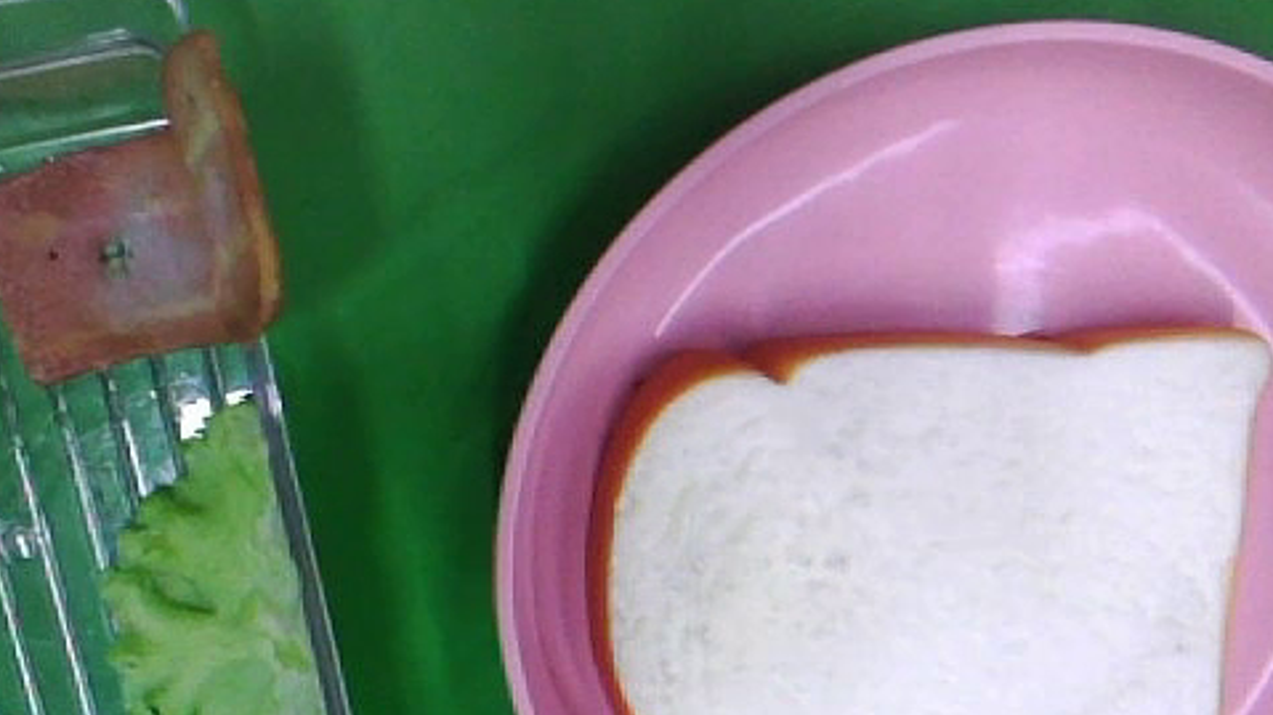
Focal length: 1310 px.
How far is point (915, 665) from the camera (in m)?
0.268
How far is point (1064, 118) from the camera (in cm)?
26.0
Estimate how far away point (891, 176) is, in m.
0.266
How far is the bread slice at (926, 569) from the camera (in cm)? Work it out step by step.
Physical size: about 13.0 cm
Edges: (590, 549), (1230, 587)
Apparent size = sqrt((1230 - 590)^2 + (587 - 549)^2) = 641 px
Depth = focal length * physical size / apparent size = 1310 * 13.0 / 641 = 26.6 cm
